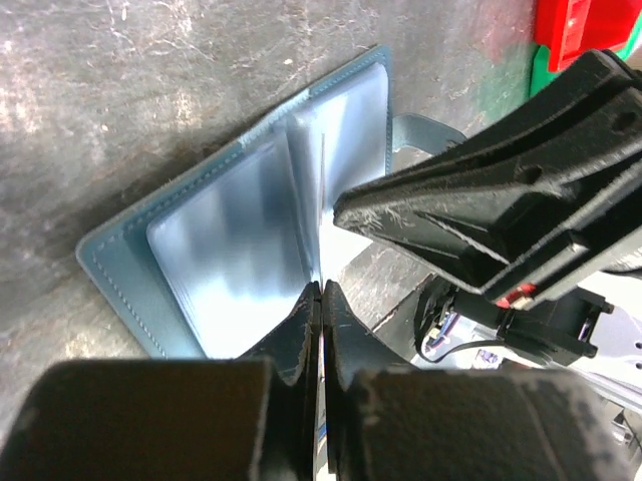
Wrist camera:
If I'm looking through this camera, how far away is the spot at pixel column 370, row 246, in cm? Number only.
25.8
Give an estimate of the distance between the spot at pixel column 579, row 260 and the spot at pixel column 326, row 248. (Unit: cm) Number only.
11.1
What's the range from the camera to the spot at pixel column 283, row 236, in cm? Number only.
16.9
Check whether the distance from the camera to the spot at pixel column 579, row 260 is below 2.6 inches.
no
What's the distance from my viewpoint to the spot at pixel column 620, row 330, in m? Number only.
0.367
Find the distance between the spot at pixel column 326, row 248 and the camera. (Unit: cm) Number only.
19.8
